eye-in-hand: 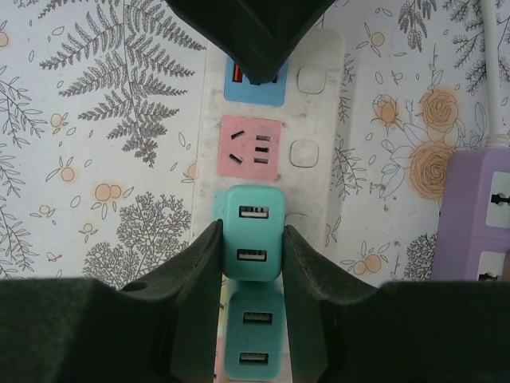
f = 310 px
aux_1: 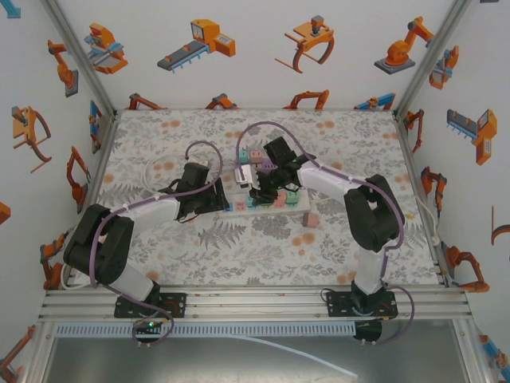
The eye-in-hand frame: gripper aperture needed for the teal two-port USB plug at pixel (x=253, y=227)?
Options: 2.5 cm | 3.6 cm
2.5 cm
